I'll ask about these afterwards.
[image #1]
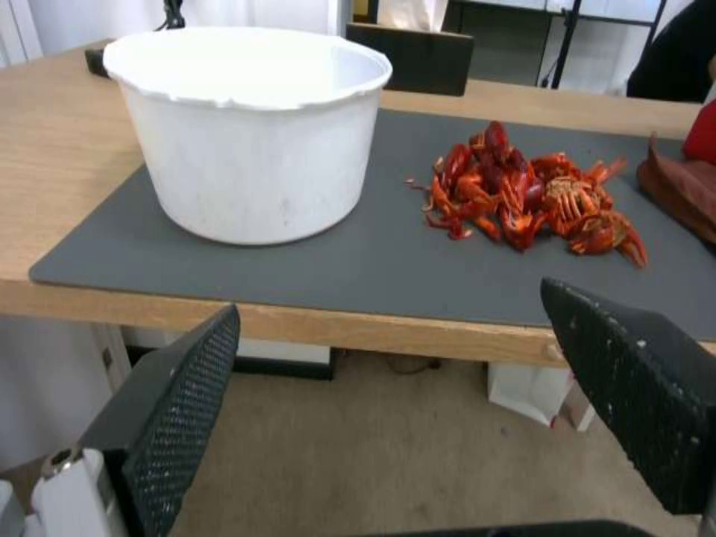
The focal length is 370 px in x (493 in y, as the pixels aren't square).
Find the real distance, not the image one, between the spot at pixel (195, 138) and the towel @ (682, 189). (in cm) 48.6 cm
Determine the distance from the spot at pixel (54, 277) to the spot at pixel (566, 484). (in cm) 112.6 cm
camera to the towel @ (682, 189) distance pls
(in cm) 39.2 cm
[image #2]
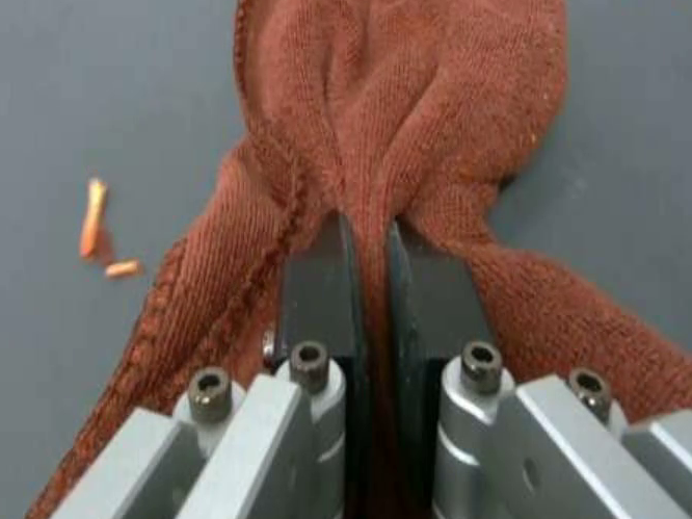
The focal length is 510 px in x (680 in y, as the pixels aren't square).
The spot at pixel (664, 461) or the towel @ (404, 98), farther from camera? The towel @ (404, 98)
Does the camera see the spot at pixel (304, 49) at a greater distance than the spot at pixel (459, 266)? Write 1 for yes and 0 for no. 1
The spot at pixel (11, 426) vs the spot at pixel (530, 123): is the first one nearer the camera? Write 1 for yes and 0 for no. 1
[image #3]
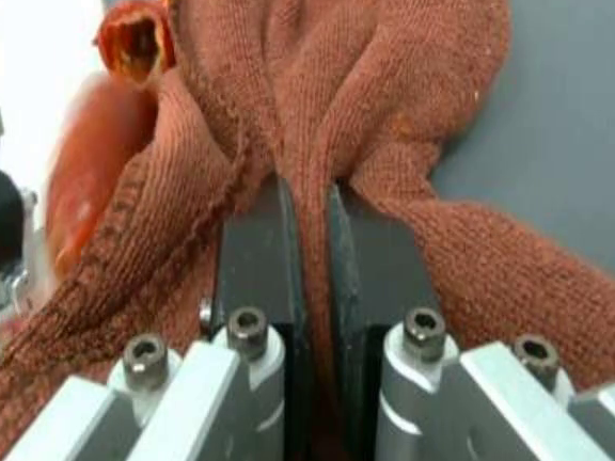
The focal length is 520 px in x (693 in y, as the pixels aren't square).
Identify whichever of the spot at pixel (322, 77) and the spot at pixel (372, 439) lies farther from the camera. The spot at pixel (322, 77)
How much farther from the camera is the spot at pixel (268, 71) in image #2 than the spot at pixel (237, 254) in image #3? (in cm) 5.1 cm
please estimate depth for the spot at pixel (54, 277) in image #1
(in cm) 23.6 cm
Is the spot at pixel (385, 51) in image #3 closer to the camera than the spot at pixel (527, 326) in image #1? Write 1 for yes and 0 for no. 1
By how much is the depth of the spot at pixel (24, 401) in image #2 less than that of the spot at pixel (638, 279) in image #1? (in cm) 18.3 cm
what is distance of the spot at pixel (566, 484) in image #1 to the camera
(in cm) 95.6 cm
